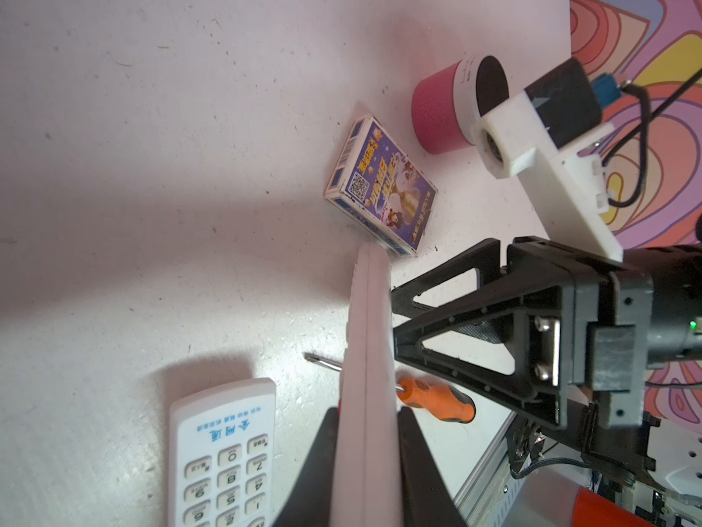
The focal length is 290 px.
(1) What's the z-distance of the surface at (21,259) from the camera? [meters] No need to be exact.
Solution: Estimated at 0.12 m.
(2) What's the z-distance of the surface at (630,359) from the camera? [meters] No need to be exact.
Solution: Estimated at 0.12 m.
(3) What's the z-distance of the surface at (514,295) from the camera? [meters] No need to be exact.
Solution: Estimated at 0.12 m.
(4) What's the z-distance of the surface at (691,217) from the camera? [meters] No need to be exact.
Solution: Estimated at 0.47 m.
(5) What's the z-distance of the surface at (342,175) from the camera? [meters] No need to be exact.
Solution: Estimated at 0.19 m.
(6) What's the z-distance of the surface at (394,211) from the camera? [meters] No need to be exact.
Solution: Estimated at 0.22 m.
